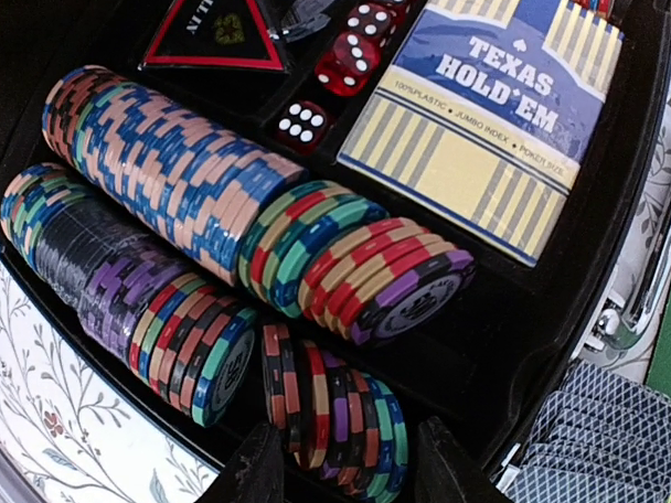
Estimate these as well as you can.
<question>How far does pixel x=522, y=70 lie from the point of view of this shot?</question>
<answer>0.095 m.</answer>
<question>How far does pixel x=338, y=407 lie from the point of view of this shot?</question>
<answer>0.089 m.</answer>
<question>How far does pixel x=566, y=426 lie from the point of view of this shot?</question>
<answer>0.094 m.</answer>
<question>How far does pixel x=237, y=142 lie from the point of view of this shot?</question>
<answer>0.097 m.</answer>
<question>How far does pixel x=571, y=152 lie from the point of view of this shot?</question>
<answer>0.092 m.</answer>
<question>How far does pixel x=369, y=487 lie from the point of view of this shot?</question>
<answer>0.084 m.</answer>
